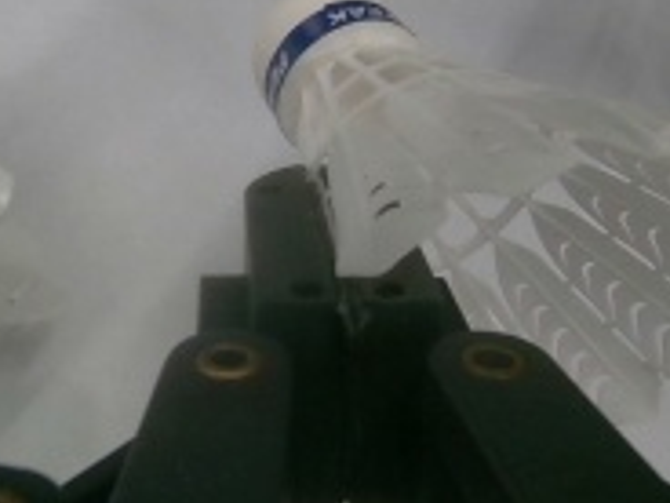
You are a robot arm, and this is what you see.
**Tell me how far it is between the surface at (71, 271) and the white shuttlecock near (478, 140).**
10.6 cm

**Say how far the surface at (274, 388) is from the surface at (227, 406).**
0.5 cm

**Depth to the white shuttlecock near (478, 140), please.**
9.4 cm

